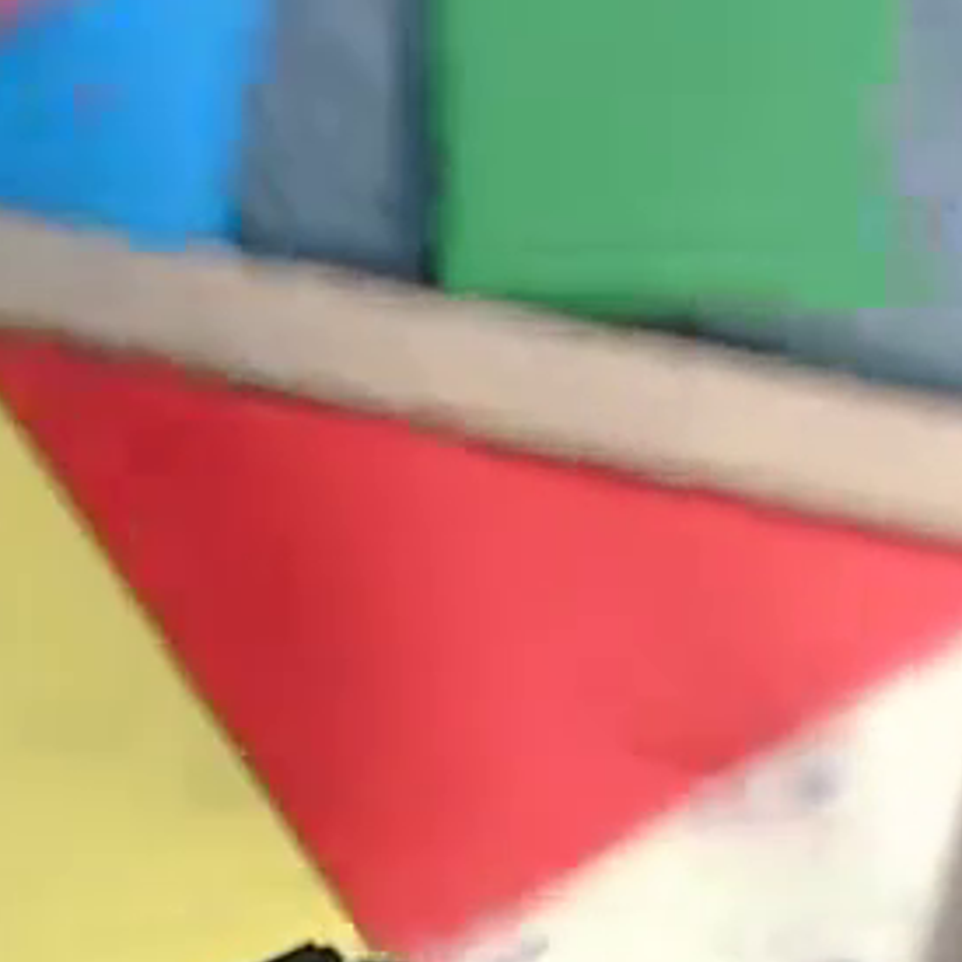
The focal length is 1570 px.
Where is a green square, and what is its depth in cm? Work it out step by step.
Pixel: (666, 68)
Endpoints: (432, 87), (886, 87)
Span in the image = 886 - 432 = 454 px
Actual span ~ 3.6 cm
Distance from the camera = focal length * actual span / span in the image = 1570 * 3.6 / 454 = 12.4 cm
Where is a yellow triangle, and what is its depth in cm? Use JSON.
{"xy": [43, 862], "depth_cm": 15.1}
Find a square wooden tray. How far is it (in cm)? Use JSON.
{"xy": [519, 376], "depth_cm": 13.4}
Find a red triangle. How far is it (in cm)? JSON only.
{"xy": [481, 662], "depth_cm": 13.9}
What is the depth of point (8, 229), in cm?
13.8
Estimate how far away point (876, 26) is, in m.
0.123
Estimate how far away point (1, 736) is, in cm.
14.9
